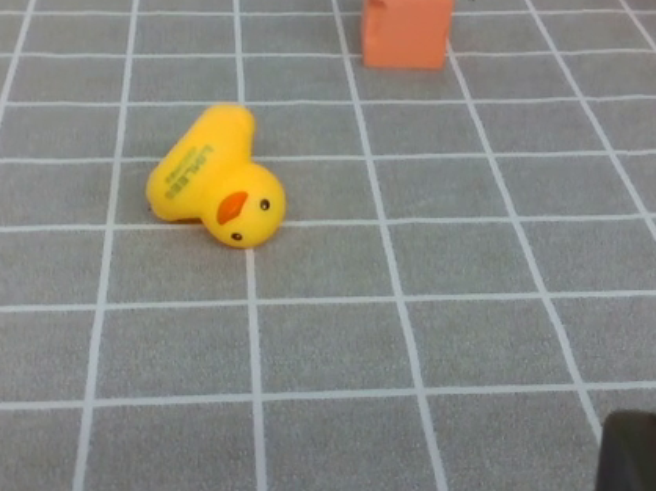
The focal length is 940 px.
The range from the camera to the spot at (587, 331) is three hundred twelve millimetres.
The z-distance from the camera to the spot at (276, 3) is four hundred seventy-six millimetres.
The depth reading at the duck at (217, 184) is three hundred fifteen millimetres.
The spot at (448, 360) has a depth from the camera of two hundred ninety-nine millimetres.
